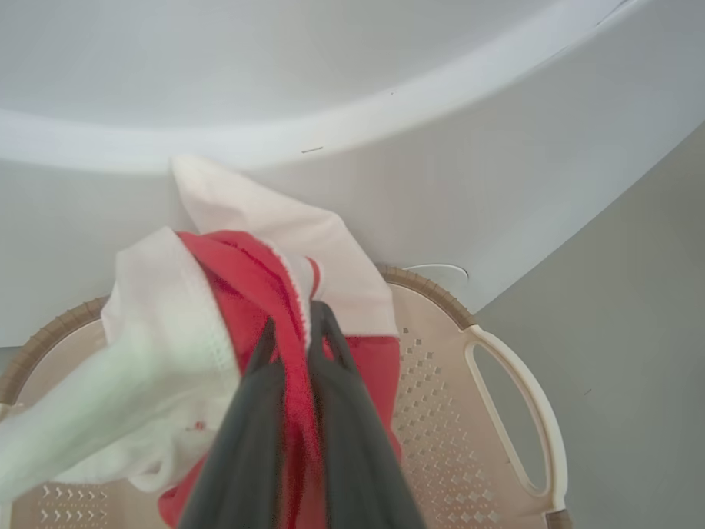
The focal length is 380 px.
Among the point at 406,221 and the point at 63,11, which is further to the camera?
the point at 406,221

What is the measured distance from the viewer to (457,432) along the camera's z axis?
0.25m

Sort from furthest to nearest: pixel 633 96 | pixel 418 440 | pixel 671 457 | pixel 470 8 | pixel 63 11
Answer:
pixel 671 457 > pixel 418 440 > pixel 633 96 > pixel 470 8 > pixel 63 11

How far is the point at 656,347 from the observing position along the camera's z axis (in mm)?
522

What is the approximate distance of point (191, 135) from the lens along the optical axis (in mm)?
160

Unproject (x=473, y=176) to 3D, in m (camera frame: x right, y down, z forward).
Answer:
(0.066, -0.048, 0.213)

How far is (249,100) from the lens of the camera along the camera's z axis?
6.10 inches

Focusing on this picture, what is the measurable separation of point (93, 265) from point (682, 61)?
1.035ft

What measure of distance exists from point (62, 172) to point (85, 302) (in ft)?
0.32

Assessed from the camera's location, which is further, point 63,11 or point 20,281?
point 20,281

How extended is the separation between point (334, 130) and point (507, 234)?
0.17m

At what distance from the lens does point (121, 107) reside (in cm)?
14.1

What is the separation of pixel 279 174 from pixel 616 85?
0.16 m

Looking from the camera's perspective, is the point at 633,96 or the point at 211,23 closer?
the point at 211,23

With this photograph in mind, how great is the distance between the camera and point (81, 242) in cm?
18.3

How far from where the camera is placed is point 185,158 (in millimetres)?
160

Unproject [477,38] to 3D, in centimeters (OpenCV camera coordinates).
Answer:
(5.0, -9.1, 15.3)

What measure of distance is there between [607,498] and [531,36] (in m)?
0.43

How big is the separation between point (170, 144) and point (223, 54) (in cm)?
4.8

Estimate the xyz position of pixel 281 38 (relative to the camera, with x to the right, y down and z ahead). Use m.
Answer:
(-0.027, -0.087, 0.138)

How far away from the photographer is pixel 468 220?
252mm

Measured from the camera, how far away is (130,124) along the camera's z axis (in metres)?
0.15

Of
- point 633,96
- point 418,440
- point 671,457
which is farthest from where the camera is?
point 671,457
